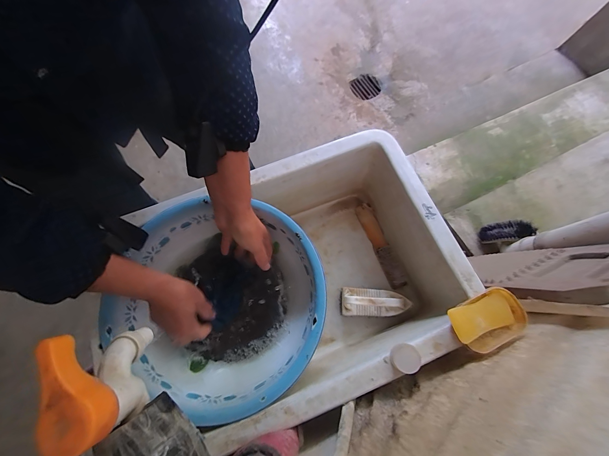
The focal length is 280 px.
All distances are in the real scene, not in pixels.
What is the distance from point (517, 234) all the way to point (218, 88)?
850mm

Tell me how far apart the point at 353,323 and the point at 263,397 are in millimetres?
268

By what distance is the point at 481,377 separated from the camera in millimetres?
348

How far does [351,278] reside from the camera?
2.077ft

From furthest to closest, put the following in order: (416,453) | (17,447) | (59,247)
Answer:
1. (17,447)
2. (59,247)
3. (416,453)

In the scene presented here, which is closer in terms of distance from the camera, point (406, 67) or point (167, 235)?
point (167, 235)

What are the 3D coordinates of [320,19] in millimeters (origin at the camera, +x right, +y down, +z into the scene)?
(98, -1308, 1736)

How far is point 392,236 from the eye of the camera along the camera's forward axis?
632 mm

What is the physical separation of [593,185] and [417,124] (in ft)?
2.44

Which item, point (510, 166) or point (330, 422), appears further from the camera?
point (510, 166)

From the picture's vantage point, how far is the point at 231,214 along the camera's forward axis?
427 mm

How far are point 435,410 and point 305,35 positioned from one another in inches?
76.20

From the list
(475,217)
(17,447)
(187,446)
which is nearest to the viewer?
(187,446)

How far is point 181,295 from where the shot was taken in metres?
0.44

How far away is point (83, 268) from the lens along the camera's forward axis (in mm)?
328

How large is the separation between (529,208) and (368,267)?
2.228ft

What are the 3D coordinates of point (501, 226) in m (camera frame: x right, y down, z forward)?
(0.582, -0.005, 0.820)

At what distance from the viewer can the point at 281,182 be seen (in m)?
0.53

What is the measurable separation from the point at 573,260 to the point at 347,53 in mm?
1611

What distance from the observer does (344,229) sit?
2.223 feet

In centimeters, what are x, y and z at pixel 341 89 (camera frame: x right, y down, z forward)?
(20.7, -77.1, 154.2)

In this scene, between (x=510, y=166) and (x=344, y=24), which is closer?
(x=510, y=166)

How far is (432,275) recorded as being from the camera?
0.52 m
